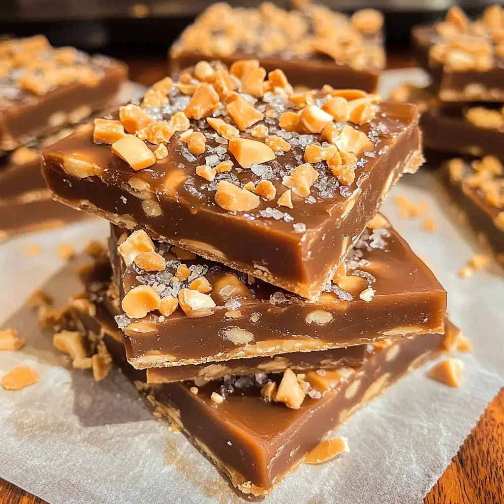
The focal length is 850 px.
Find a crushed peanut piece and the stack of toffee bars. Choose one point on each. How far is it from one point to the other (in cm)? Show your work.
Crushed peanut piece: at (250, 151), depth ~ 15.4 cm
Stack of toffee bars: at (251, 258), depth ~ 15.0 cm
Difference in the image plane ~ 1.9 cm
Depth difference = 15.4 - 15.0 = 0.4 cm
Distance = sqrt(difference in the image plane**2 + depth difference**2) = sqrt(1.9**2 + 0.4**2) = 1.9 cm
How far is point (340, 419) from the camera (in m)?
0.163
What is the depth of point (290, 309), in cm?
15.0
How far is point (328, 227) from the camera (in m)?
0.146
